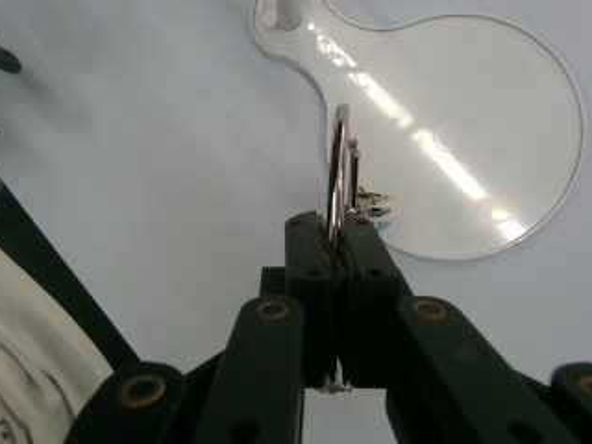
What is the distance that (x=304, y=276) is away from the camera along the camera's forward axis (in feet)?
0.263

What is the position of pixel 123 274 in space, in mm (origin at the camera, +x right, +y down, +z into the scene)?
(-147, 45, 340)

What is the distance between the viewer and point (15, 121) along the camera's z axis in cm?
35.1

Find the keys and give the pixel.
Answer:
(372, 202)

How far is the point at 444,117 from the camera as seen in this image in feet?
0.933

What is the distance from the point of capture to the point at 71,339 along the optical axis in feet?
1.395

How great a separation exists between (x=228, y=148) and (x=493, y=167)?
0.195 meters

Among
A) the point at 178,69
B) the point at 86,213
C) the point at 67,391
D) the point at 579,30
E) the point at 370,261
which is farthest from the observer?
the point at 67,391

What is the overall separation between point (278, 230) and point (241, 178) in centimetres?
5.0

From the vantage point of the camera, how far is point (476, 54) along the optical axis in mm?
281

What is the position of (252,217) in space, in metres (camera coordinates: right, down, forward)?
(-0.034, -0.004, 0.317)

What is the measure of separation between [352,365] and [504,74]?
0.270 m

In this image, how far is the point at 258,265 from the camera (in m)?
0.318

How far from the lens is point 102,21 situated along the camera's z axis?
0.332 m

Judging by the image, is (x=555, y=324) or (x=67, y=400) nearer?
(x=555, y=324)

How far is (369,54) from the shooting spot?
291 mm

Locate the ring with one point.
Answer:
[339, 167]

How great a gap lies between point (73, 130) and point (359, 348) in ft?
1.139

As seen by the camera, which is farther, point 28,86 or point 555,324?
point 28,86
